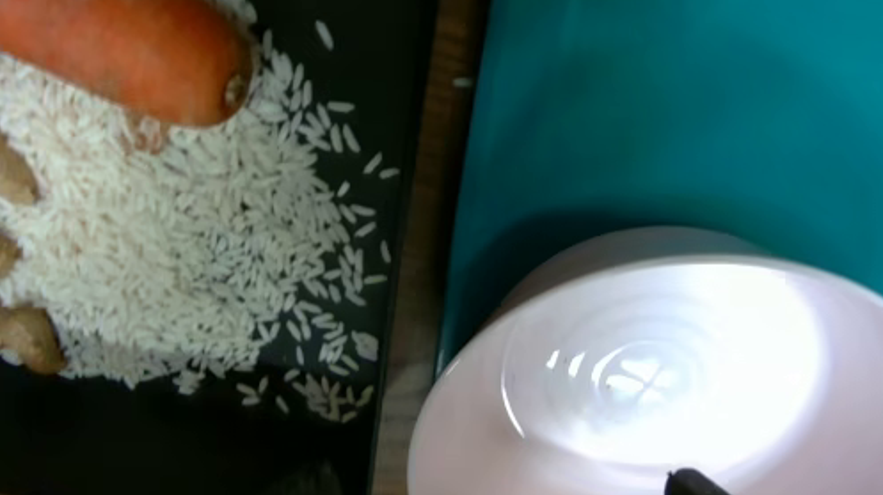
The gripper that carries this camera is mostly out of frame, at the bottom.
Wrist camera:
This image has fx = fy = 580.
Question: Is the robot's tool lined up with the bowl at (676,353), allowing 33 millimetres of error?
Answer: no

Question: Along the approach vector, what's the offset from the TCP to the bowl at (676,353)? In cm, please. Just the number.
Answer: 6.6

